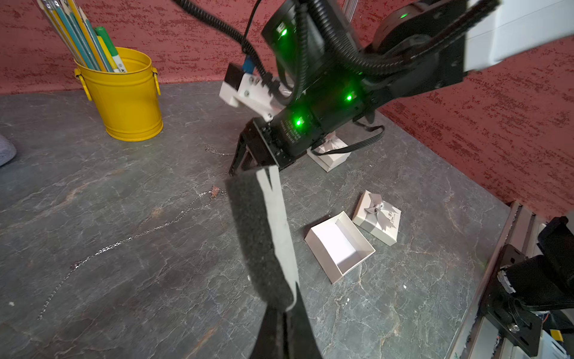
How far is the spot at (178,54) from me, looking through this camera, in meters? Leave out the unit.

0.51

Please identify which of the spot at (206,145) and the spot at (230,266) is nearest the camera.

spot at (230,266)

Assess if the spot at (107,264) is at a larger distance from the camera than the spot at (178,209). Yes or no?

no

